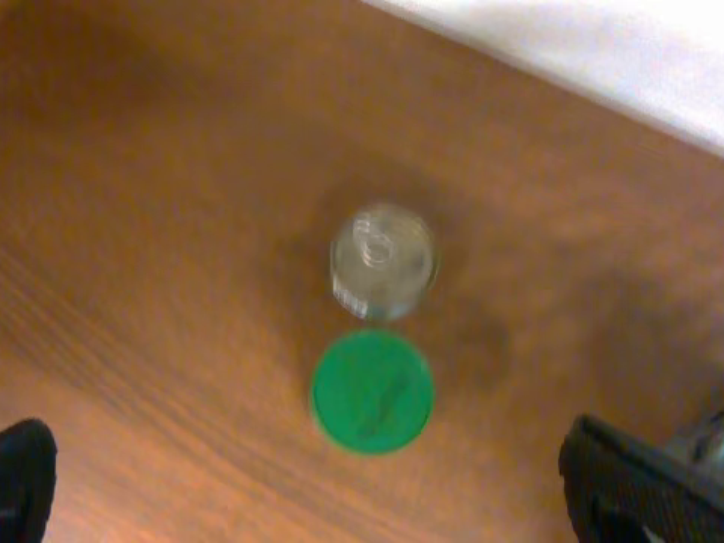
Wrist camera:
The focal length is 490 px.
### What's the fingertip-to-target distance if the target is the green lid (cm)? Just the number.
17.6

